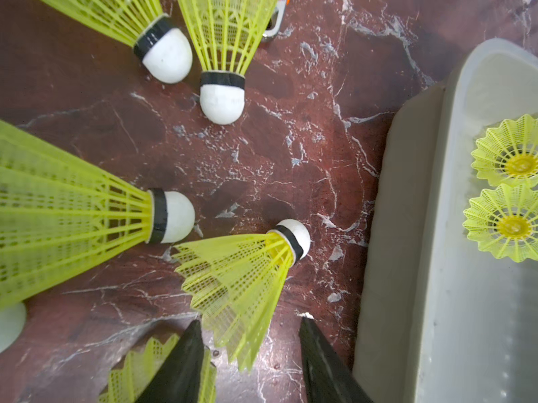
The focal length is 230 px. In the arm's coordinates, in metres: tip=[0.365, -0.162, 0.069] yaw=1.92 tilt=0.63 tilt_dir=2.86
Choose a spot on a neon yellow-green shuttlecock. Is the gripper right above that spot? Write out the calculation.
Neon yellow-green shuttlecock: at (517, 223)
Where the gripper would land: (218, 288)
Offset right in the image ≈ 0.294 m
Offset up in the image ≈ 0.033 m
Image right, in the arm's axes = (cos(yaw), sin(yaw)) = (cos(1.92), sin(1.92)) = (-0.342, 0.940)
Image up, in the arm's axes = (-sin(yaw), cos(yaw)) = (-0.940, -0.342)
Move = offset right · image right + offset up · image up = 0.294 · (-0.342, 0.940) + 0.033 · (-0.940, -0.342) = (-0.132, 0.265) m
Goal = tip + move = (0.365, -0.162) + (-0.132, 0.265) = (0.233, 0.103) m
Length of the move = √((-0.132)² + 0.265²) = 0.296 m
Lined up (within 0.02 m)? 0.296 ≥ 0.02, so no
